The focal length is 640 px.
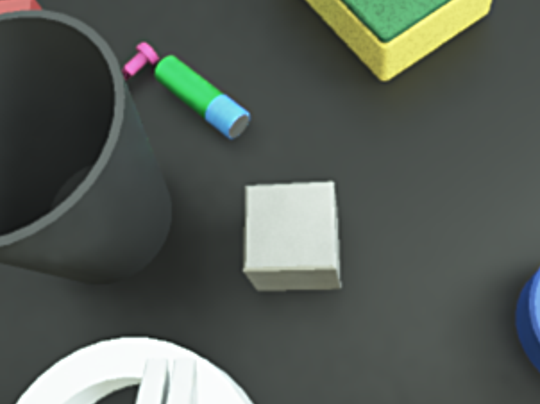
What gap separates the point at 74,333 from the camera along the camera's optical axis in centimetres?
26.9

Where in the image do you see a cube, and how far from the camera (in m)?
(292, 236), 0.235 m

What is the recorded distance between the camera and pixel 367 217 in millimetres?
269

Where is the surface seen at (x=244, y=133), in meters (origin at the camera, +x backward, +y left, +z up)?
(-0.291, 0.012, 0.032)

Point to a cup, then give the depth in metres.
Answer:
[24,152], 0.263 metres

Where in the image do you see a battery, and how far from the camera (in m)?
(202, 97), 0.285 m

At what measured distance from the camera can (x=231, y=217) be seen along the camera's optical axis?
0.910 feet

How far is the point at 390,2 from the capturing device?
26.2 cm

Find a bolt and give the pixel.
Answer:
(140,59)

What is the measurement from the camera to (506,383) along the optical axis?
0.239 m

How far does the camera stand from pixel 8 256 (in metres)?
0.194

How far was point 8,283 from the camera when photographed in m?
0.282

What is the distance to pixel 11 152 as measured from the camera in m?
0.258
